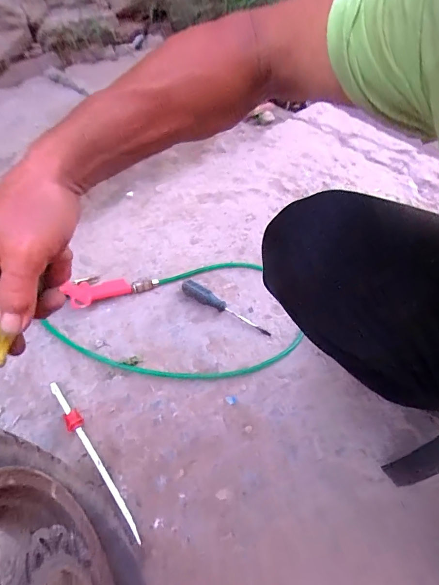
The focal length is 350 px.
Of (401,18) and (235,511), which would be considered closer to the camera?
(401,18)

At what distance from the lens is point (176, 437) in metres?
0.547

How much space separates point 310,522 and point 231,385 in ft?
0.729

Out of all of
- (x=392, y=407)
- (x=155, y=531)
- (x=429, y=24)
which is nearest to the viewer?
(x=429, y=24)

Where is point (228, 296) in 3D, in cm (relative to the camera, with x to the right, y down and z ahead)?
(1.8, 0.7, 71.7)

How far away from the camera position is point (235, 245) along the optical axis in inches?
31.35

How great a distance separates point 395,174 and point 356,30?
0.912 metres

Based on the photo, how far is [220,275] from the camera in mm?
739

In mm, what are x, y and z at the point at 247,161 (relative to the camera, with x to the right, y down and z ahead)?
(79, -367, 987)

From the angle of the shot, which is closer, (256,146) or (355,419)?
(355,419)

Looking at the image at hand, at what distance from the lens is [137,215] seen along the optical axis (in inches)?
34.25

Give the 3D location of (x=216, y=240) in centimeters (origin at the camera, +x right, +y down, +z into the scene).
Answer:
(-0.6, -11.8, 79.9)

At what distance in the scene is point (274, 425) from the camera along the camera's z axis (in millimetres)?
566

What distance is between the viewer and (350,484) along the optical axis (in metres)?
0.522

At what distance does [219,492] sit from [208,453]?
0.055 metres

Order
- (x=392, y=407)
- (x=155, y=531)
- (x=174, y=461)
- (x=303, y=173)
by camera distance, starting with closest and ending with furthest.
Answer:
(x=155, y=531), (x=174, y=461), (x=392, y=407), (x=303, y=173)

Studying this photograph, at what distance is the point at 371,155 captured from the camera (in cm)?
107.1

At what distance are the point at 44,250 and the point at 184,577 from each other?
1.467ft

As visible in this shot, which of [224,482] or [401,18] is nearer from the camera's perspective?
[401,18]

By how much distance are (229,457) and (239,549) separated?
113 millimetres

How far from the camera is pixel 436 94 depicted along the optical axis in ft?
0.745

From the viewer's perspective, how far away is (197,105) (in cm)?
31.4

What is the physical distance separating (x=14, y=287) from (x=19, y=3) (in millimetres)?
1738
